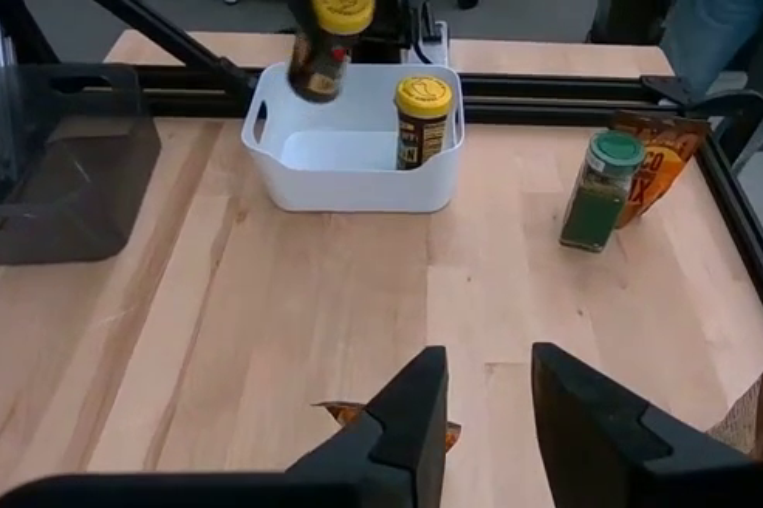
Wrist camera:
Once the photo is flipped left to right, which side of the frame holds the green-lidded jar near (613, 157), right or left? Answer in JSON.
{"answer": "left"}
To keep the yellow-lidded jar near (424, 95) from colliding with the packet near (672, 137), which sideways direction in the image should it not be moved, right or left? Answer in JSON.
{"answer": "right"}
If the yellow-lidded jar near (424, 95) should be pushed toward the packet near (672, 137), do the fingers go on its left or right side in the camera image? Answer in JSON.
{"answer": "left"}
